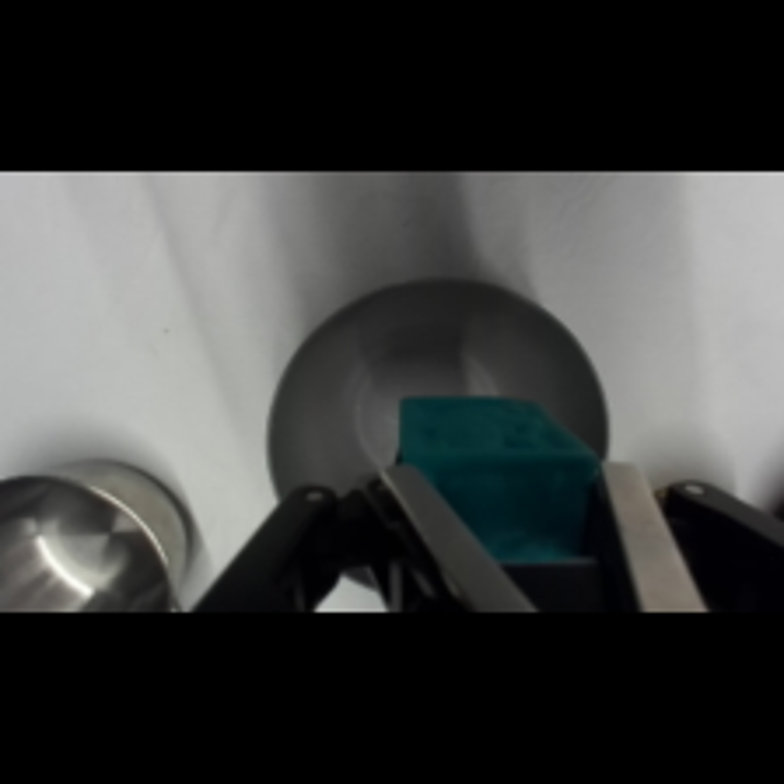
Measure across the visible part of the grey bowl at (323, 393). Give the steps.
Physical size ≈ 15.6 cm
Opposite edges: (275, 401), (587, 359)
Apparent size = sqrt((587 - 275)^2 + (401 - 359)^2) = 315 px
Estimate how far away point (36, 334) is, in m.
0.260
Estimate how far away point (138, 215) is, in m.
0.245
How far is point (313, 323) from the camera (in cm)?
26.0
